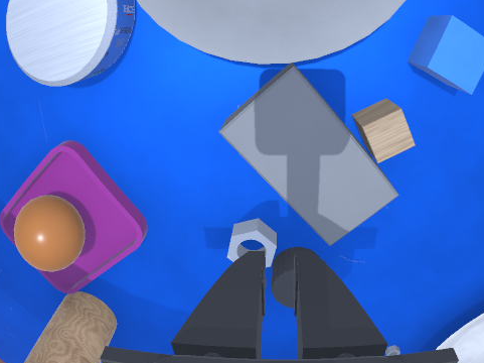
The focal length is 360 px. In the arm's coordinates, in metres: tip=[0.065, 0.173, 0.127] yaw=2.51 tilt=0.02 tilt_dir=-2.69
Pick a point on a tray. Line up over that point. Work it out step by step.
Tray: at (95, 207)
Going straight down, the gripper lands at: (278, 186)
Gap right in the image ≈ -0.141 m
Gap up in the image ≈ -0.033 m
Image right, in the arm's axes = (cos(yaw), sin(yaw)) = (cos(2.51), sin(2.51)) = (-0.807, 0.590)
Image up, in the arm's axes = (-sin(yaw), cos(yaw)) = (-0.590, -0.807)
Move = gap right × image right + gap up × image up = -0.141 × (-0.807, 0.590) + (-0.033) × (-0.590, -0.807) = (0.133, -0.057) m
Target = tip + move = (0.065, 0.173) + (0.133, -0.057) = (0.198, 0.116) m
Length of the move = √(0.133² + (-0.057)²) = 0.145 m
Already lined up (within 0.02 m)? 0.145 ≥ 0.02, so no
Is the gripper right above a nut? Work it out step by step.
Nut: at (253, 232)
Going straight down, the gripper lands at: (278, 186)
Gap right in the image ≈ -0.017 m
Gap up in the image ≈ -0.042 m
Image right, in the arm's axes = (cos(yaw), sin(yaw)) = (cos(2.51), sin(2.51)) = (-0.807, 0.590)
Image up, in the arm's axes = (-sin(yaw), cos(yaw)) = (-0.590, -0.807)
Move = gap right × image right + gap up × image up = -0.017 × (-0.807, 0.590) + (-0.042) × (-0.590, -0.807) = (0.038, 0.024) m
Target = tip + move = (0.065, 0.173) + (0.038, 0.024) = (0.103, 0.197) m
Length of the move = √(0.038² + 0.024²) = 0.045 m
Lined up (within 0.02 m)? 0.045 ≥ 0.02, so no
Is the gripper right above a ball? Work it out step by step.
Ball: at (49, 233)
Going straight down, the gripper lands at: (278, 186)
Gap right in the image ≈ -0.154 m
Gap up in the image ≈ -0.028 m
Image right, in the arm's axes = (cos(yaw), sin(yaw)) = (cos(2.51), sin(2.51)) = (-0.807, 0.590)
Image up, in the arm's axes = (-sin(yaw), cos(yaw)) = (-0.590, -0.807)
Move = gap right × image right + gap up × image up = -0.154 × (-0.807, 0.590) + (-0.028) × (-0.590, -0.807) = (0.141, -0.068) m
Target = tip + move = (0.065, 0.173) + (0.141, -0.068) = (0.206, 0.105) m
Length of the move = √(0.141² + (-0.068)²) = 0.157 m
Lined up (within 0.02 m)? 0.157 ≥ 0.02, so no
